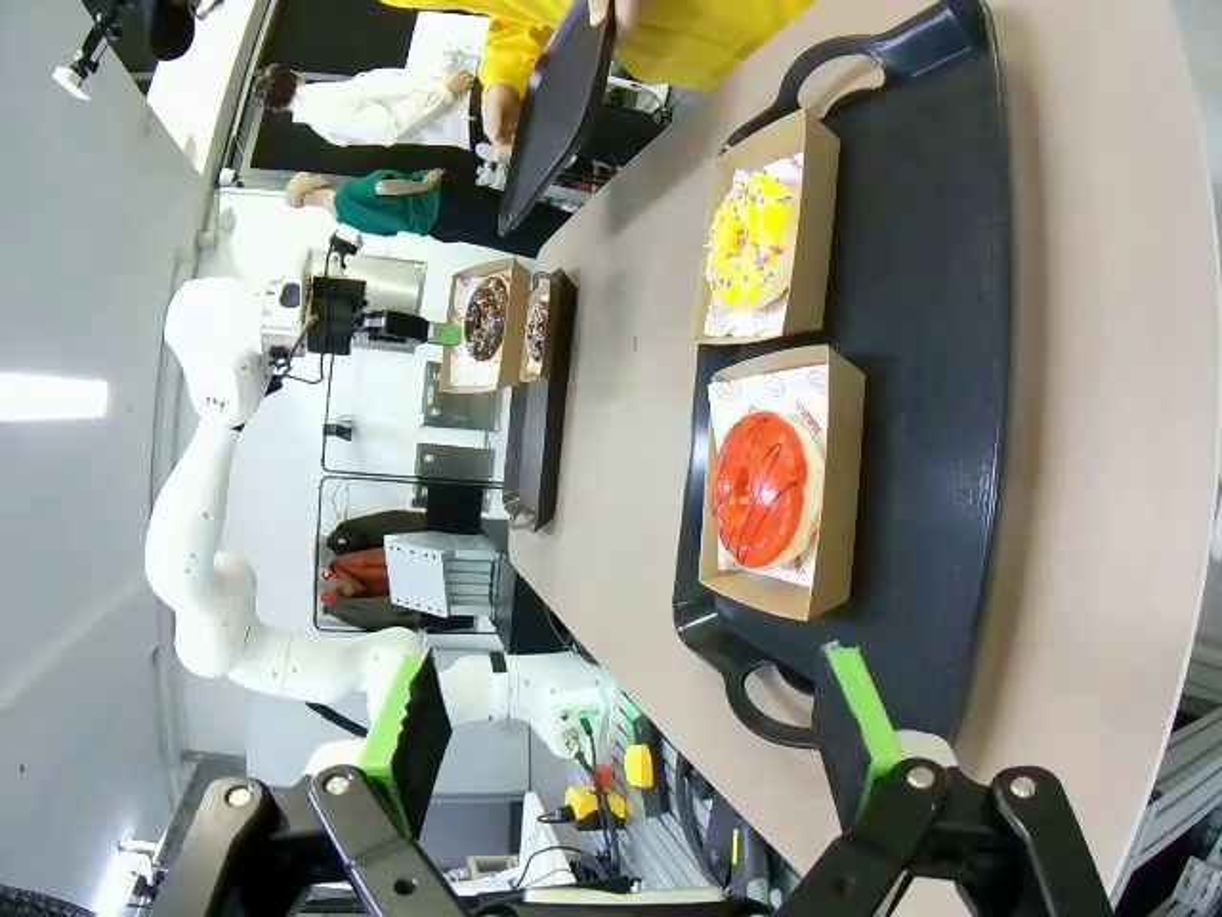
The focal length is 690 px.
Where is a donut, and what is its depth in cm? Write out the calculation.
Pixel: (770, 463)
Edges: (761, 569), (773, 413)
Apparent size = √((773 − 761)² + (569 − 413)²) = 156 px
Real size ≈ 9.1 cm
Depth = focal length × real size / apparent size = 690 × 9.1 / 156 = 40.2 cm
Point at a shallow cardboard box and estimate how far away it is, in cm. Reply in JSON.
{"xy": [787, 600], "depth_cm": 37.0}
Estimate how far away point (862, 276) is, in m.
0.37
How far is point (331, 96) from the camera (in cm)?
205.4
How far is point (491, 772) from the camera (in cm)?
470.0
